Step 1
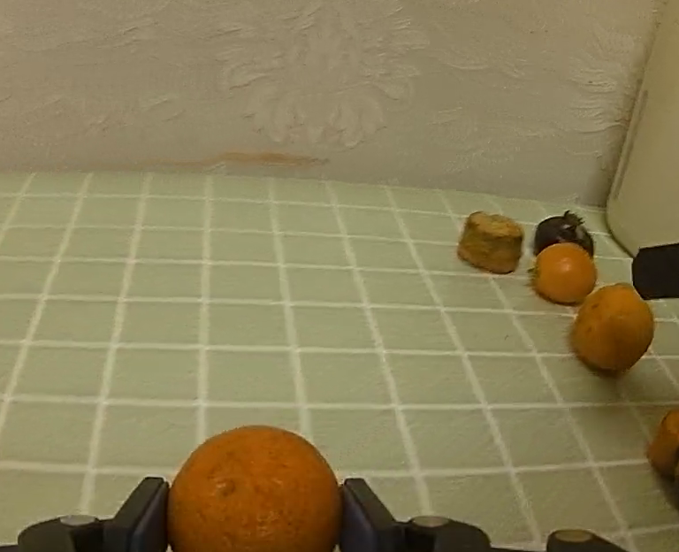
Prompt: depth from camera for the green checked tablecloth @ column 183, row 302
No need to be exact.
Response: 29 cm

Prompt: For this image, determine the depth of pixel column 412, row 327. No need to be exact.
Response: 30 cm

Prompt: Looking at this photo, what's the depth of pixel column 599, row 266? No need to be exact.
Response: 39 cm

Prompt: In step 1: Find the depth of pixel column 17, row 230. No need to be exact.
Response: 33 cm

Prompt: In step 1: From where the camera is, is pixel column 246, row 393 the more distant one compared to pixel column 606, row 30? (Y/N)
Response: N

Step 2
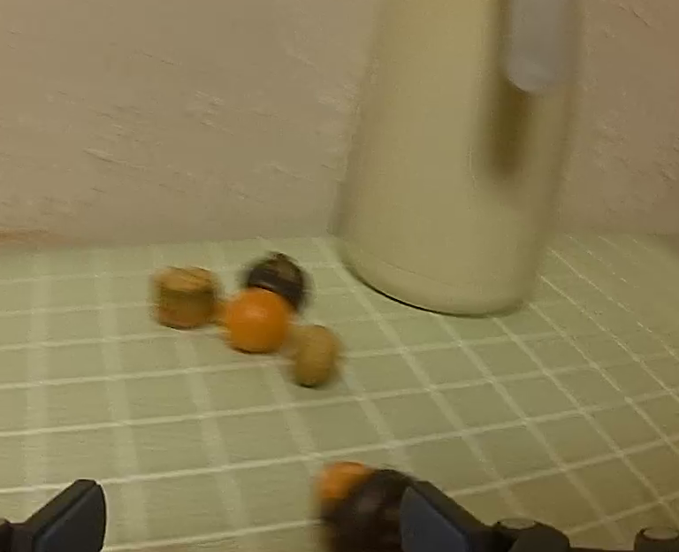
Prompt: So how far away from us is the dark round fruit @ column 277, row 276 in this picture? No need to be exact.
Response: 36 cm

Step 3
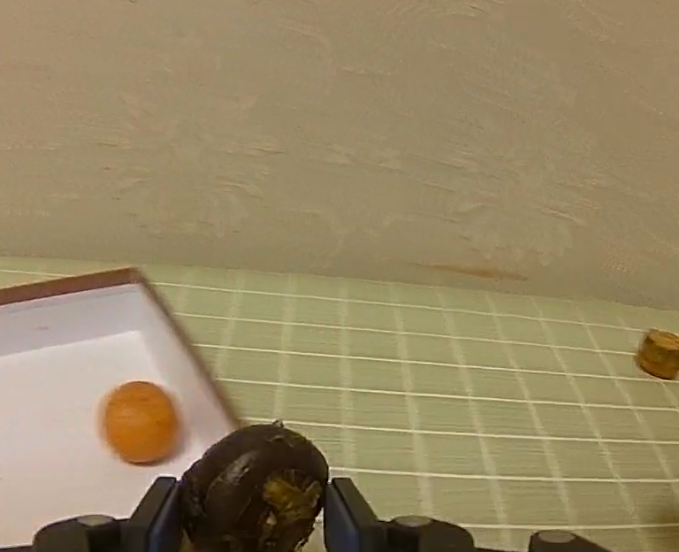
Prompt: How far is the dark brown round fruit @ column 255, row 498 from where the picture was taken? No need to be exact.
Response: 13 cm

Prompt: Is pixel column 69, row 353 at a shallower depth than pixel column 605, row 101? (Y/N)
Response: Y

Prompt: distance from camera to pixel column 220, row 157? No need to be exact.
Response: 48 cm

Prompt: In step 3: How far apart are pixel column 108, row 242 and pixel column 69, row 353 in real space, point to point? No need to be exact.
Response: 15 cm

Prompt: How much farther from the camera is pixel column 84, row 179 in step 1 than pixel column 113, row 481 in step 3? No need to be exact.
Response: 10 cm

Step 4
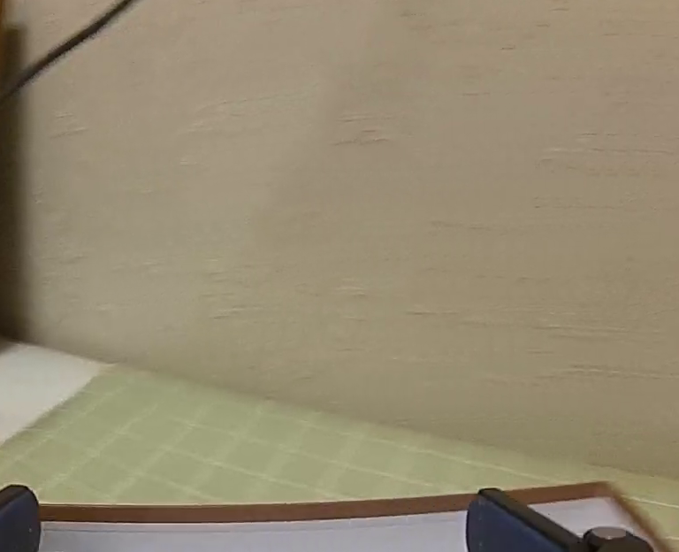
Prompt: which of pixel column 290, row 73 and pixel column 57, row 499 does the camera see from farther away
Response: pixel column 290, row 73

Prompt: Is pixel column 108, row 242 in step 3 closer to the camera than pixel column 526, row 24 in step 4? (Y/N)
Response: N

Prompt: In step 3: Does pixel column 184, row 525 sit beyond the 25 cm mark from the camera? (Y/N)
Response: N

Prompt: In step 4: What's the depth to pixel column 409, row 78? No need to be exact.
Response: 44 cm

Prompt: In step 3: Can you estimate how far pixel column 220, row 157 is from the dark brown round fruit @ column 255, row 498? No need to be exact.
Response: 38 cm

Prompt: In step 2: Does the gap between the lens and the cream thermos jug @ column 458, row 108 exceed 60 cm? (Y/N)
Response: N

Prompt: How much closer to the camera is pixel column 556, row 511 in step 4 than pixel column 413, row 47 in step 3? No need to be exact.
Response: 12 cm

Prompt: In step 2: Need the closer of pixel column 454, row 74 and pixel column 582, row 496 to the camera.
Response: pixel column 582, row 496

